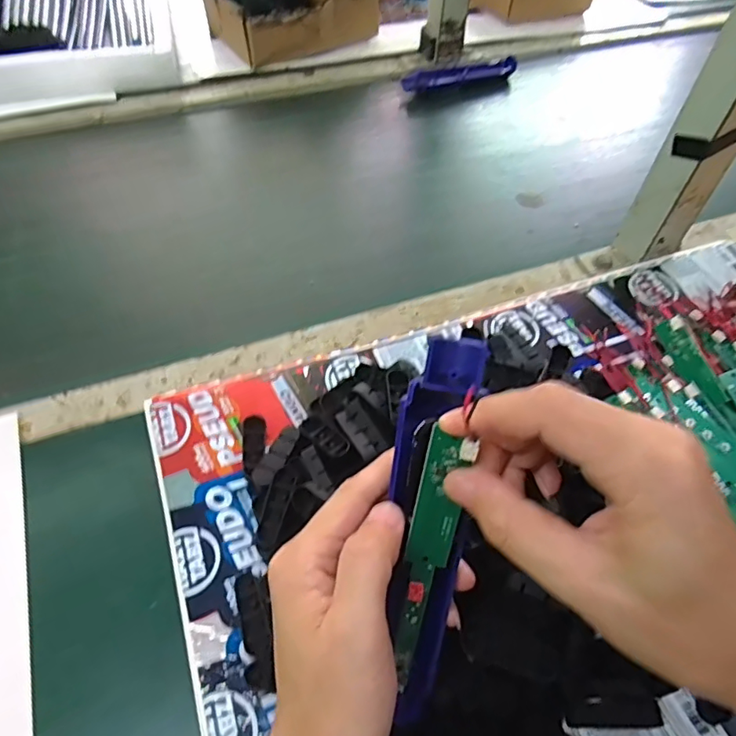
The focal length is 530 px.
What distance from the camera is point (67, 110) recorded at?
0.663m

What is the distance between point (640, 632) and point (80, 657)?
0.971ft

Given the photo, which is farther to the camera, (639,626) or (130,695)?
(130,695)

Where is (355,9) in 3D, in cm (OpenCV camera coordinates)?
(-1.7, -50.0, 74.4)

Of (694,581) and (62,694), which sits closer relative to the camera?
(694,581)

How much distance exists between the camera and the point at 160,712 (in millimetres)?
291

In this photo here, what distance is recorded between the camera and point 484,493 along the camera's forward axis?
0.685 ft

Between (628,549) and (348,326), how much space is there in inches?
12.66

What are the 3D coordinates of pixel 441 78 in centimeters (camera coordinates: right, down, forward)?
(10.2, -40.2, 74.0)

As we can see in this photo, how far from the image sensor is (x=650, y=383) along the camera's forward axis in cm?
39.5

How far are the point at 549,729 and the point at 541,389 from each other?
197mm

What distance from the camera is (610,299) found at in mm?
472

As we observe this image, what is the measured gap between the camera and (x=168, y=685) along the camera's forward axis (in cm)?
29.8

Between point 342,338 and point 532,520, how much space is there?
28.3 cm

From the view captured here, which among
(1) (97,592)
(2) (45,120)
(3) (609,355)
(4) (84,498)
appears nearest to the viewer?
(1) (97,592)

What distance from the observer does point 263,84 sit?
72.4 centimetres

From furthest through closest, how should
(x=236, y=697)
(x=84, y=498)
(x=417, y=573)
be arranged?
(x=84, y=498), (x=236, y=697), (x=417, y=573)

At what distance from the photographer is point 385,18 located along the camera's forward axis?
87.8cm

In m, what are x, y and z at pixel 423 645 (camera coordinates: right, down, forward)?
(0.026, 0.132, 0.253)

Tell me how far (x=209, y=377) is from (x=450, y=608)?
0.266 metres

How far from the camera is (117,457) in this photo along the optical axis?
0.379m

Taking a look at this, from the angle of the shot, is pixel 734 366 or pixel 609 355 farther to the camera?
pixel 609 355

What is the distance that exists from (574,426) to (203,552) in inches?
9.91
